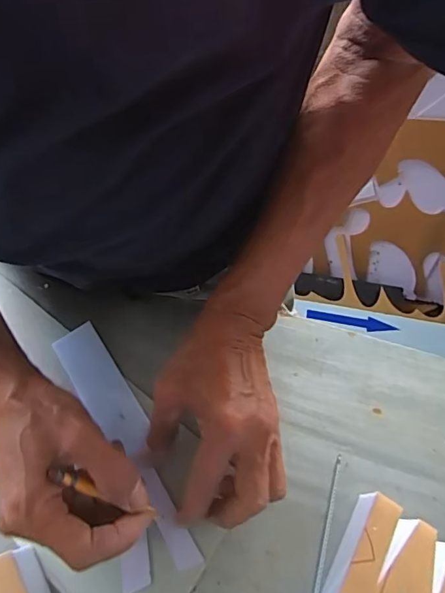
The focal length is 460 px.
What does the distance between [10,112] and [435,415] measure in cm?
39.3

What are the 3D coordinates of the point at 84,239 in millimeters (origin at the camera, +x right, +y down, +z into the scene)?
(-89, -37, 288)

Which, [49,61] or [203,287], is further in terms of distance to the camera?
[203,287]

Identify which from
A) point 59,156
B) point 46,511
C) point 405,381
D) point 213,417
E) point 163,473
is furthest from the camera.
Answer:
point 405,381

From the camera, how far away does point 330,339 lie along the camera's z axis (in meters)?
0.434

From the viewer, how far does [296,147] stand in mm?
329

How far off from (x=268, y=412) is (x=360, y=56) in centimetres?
25.2

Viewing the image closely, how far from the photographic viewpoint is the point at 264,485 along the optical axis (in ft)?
1.087

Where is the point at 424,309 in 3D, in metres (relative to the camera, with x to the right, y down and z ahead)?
(0.510, 0.025, 1.231)

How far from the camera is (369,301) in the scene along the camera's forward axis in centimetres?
122.9

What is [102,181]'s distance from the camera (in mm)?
257

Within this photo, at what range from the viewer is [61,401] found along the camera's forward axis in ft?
0.984

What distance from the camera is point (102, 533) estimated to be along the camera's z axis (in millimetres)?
293

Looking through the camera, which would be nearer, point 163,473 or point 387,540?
point 387,540

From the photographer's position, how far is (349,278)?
1.216 m

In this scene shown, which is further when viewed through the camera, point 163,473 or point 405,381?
point 405,381

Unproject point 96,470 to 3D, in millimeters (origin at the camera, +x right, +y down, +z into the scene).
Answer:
(-78, 105, 295)

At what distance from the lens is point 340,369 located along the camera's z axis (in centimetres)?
42.5

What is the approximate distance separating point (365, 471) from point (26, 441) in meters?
0.257

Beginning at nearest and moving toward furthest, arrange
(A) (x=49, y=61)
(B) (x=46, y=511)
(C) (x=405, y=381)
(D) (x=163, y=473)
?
(A) (x=49, y=61) → (B) (x=46, y=511) → (D) (x=163, y=473) → (C) (x=405, y=381)

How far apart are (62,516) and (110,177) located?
0.659 ft

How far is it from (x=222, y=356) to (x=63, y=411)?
0.364 feet

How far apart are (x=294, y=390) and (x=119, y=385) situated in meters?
0.149
